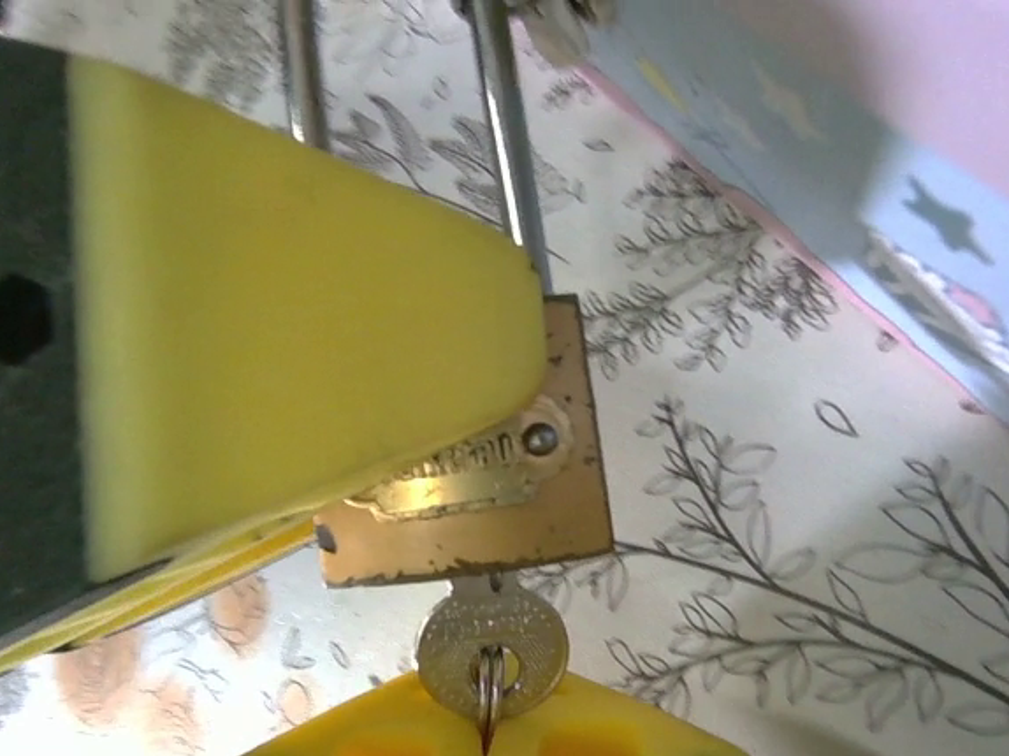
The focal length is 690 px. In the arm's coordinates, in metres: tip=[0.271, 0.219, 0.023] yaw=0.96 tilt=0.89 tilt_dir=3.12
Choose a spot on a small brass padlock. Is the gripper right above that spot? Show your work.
Small brass padlock: pixel (515, 496)
Where the gripper would land: (527, 675)
Error right in the picture ≈ 0.023 m
Error up in the picture ≈ 0.020 m
Picture right, in the arm's axes = (cos(yaw), sin(yaw)) = (cos(0.96), sin(0.96)) = (0.574, 0.819)
Picture up, in the arm's axes = (-sin(yaw), cos(yaw)) = (-0.819, 0.574)
Move = error right × picture right + error up × picture up = 0.023 × (0.574, 0.819) + 0.020 × (-0.819, 0.574) = (-0.003, 0.030) m
New position = tip + move = (0.271, 0.219) + (-0.003, 0.030) = (0.268, 0.249) m
Distance to move = √((-0.003)² + 0.030²) = 0.030 m
Lined up (within 0.02 m)? 0.030 ≥ 0.02, so no
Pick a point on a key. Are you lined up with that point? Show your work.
Key: pixel (493, 623)
Where the gripper would land: (527, 675)
Error right in the picture ≈ 0.016 m, after correcting for the viewing angle (in raw pixels, the point is left of the landing spot)
Error up in the picture ≈ 0.008 m
Picture right, in the arm's axes = (cos(yaw), sin(yaw)) = (cos(0.96), sin(0.96)) = (0.574, 0.819)
Picture up, in the arm's axes = (-sin(yaw), cos(yaw)) = (-0.819, 0.574)
Move = error right × picture right + error up × picture up = 0.016 × (0.574, 0.819) + 0.008 × (-0.819, 0.574) = (0.003, 0.018) m
New position = tip + move = (0.271, 0.219) + (0.003, 0.018) = (0.274, 0.237) m
Distance to move = √(0.003² + 0.018²) = 0.018 m
Lined up (within 0.02 m)? 0.018 < 0.02, so yes
